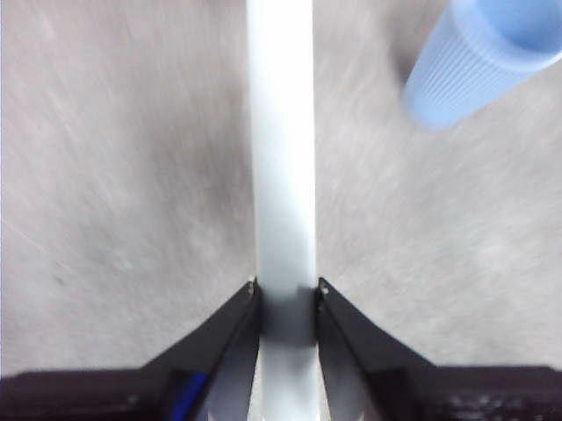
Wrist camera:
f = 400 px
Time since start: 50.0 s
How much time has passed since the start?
50.0 seconds have passed since the start.
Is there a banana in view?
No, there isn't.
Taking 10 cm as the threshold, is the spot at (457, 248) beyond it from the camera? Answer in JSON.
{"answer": true}
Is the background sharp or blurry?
Fairly blurry.
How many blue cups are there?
There is one blue cup.
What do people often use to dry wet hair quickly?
A hair dryer.
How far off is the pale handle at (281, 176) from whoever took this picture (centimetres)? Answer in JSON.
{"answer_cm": 11}
